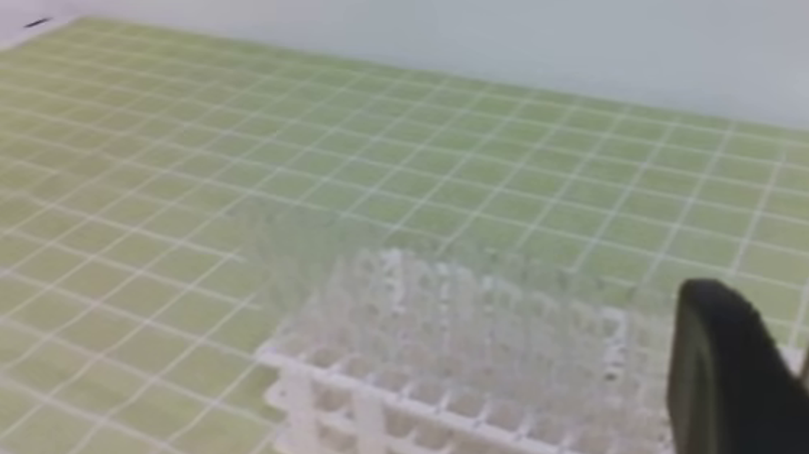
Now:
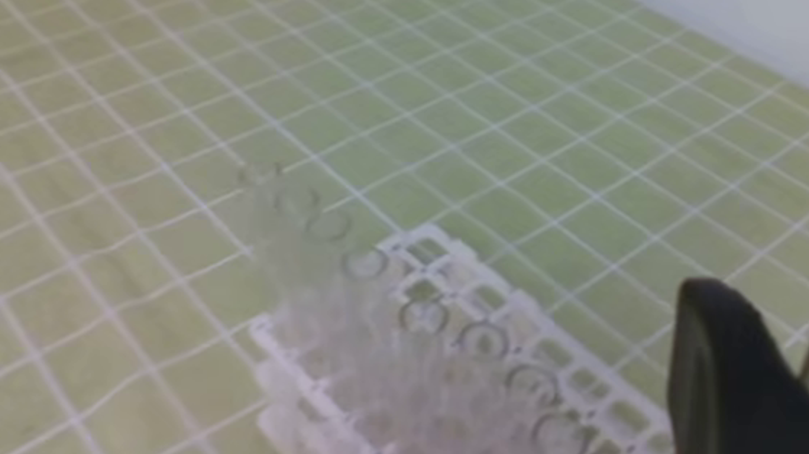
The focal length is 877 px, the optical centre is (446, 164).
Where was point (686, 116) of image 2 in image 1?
[518, 144]
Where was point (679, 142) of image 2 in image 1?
[520, 163]
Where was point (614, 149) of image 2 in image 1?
[473, 181]
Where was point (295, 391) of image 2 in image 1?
[312, 385]
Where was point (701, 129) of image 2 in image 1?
[532, 150]
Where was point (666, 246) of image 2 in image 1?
[541, 233]
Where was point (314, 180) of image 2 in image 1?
[238, 271]
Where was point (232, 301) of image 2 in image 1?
[209, 377]
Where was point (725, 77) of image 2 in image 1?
[535, 111]
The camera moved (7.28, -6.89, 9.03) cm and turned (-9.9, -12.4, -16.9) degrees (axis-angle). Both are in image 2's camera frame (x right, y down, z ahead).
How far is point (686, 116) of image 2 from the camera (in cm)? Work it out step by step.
Match in image 1: (518, 144)
Lens distortion: small
Without the rotation = (518, 144) rotated by (9.9, 12.4, 16.9) degrees = (742, 40)
Parallax in y = 40 - 116 = -76 px
Pixels from centre = 40 - 164 = -124 px
Depth = (focal length × move down - pixels from centre × move ahead) / parallax = (877 × (-6.89) - (-124) × 9.03) / (-76) = (-6042.53 - (-1119.72)) / (-76) = -4922.81 / (-76) = 64.8 cm
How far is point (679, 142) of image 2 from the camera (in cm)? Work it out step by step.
Match in image 1: (520, 163)
Lens distortion: small
Without the rotation = (520, 163) rotated by (9.9, 12.4, 16.9) degrees = (738, 60)
Parallax in y = 60 - 142 = -82 px
Pixels from centre = 60 - 164 = -104 px
Depth = (focal length × move down - pixels from centre × move ahead) / parallax = (877 × (-6.89) - (-104) × 9.03) / (-82) = (-6042.53 - (-939.12)) / (-82) = -5103.41 / (-82) = 62.2 cm
